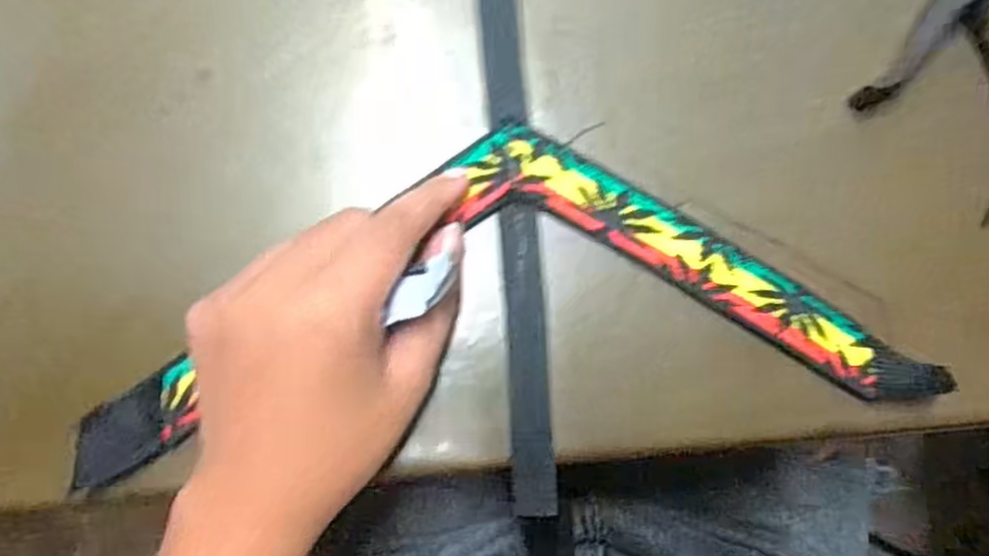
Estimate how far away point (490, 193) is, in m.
0.276
